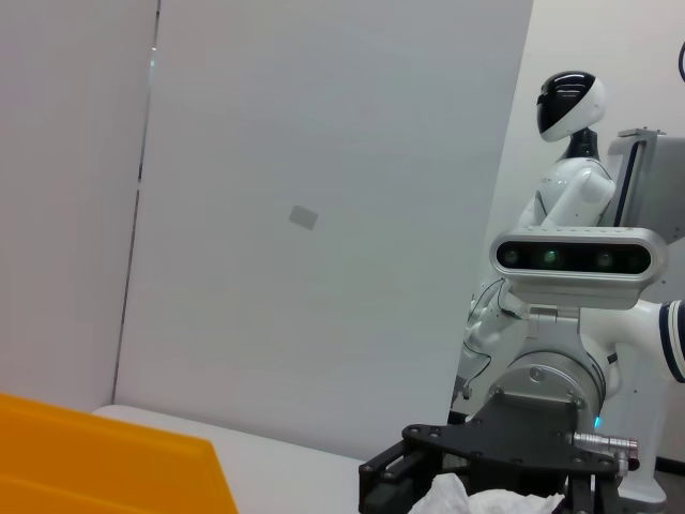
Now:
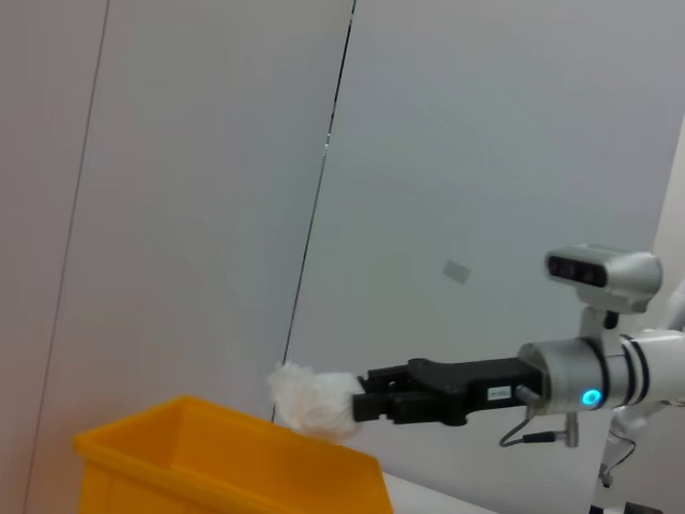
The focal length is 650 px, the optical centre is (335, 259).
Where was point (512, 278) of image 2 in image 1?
[360, 222]
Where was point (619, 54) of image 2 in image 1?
out of view
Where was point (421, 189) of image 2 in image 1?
[261, 128]
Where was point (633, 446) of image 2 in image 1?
[489, 359]
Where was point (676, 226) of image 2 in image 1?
[526, 148]
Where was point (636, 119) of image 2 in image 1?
[478, 50]
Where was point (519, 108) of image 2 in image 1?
[361, 37]
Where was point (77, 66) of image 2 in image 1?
out of view
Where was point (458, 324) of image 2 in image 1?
[308, 273]
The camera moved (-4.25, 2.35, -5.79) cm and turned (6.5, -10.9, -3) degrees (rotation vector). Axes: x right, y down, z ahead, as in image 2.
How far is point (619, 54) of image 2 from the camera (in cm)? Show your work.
Match in image 1: out of view, so can't triangulate
Depth ≈ 73.2 cm
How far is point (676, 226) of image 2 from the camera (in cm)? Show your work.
Match in image 1: (526, 148)
Lens distortion: small
Without the rotation = (526, 148) rotated by (-6.5, 10.9, 3) degrees = (671, 231)
Shift in x = 671 − 676 = -5 px, too small to triangulate
Depth ≈ 223.7 cm
